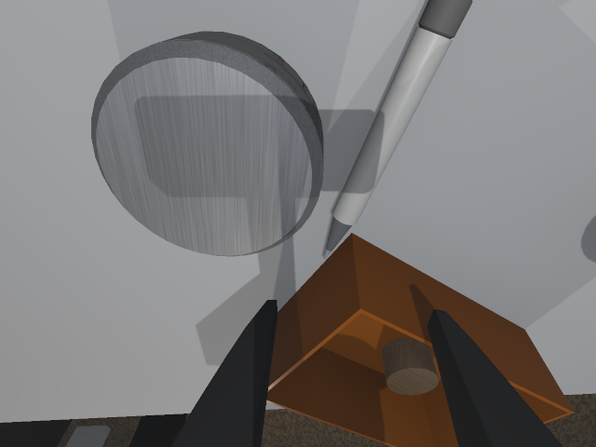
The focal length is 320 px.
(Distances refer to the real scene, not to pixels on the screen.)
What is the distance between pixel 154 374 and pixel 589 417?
2171 mm

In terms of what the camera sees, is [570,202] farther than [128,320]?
No

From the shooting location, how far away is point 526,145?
0.138 m

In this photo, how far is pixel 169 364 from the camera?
26.0 centimetres

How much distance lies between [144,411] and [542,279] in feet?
1.147

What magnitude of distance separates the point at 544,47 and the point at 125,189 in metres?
0.163

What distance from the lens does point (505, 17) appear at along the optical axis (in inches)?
4.41

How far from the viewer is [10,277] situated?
0.689 feet

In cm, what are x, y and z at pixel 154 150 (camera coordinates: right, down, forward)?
(-5.0, -2.5, 11.2)

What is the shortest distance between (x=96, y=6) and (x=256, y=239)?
0.104 meters

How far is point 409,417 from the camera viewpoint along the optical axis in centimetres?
22.6

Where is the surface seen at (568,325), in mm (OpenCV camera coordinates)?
(170, 64, 202)

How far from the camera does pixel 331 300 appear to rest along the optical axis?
15.5 cm

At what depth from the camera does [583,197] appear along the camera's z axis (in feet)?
0.493

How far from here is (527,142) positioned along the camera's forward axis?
13.7 cm

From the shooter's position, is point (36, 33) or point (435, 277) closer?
point (36, 33)

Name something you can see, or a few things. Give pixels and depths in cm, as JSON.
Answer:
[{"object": "bin", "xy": [356, 352], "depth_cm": 22.8}, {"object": "can", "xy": [210, 142], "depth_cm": 10.9}, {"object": "cylinder", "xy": [409, 367], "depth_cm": 19.9}, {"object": "marker", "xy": [397, 110], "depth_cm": 12.0}]

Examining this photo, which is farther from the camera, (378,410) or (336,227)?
(378,410)
